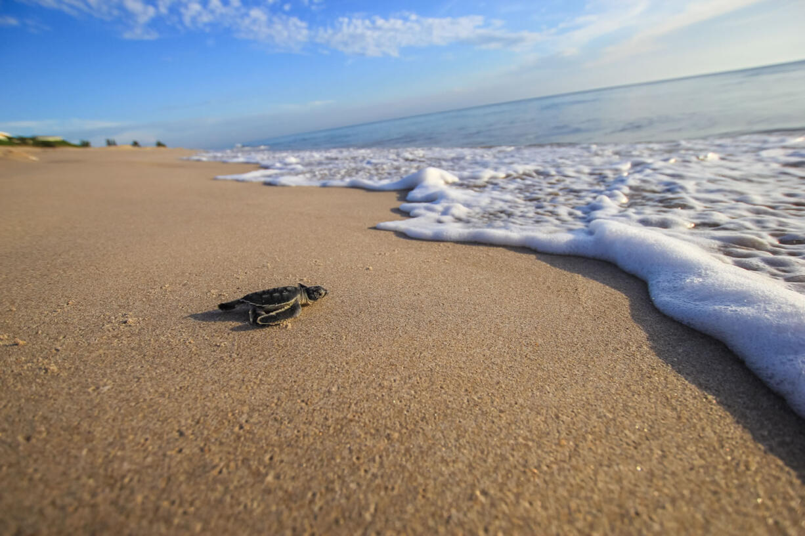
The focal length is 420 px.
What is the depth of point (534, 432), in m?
0.204
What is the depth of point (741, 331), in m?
0.256
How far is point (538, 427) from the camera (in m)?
0.206
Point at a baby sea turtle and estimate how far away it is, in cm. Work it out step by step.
Location: (276, 302)
Endpoints: (219, 308), (326, 294)
Size in the image = √((326 − 219)² + (308 − 294)²) = 108 px
Physical size ≈ 7.2 cm
Depth = focal length × physical size / size in the image = 420 × 7.2 / 108 = 28.0 cm
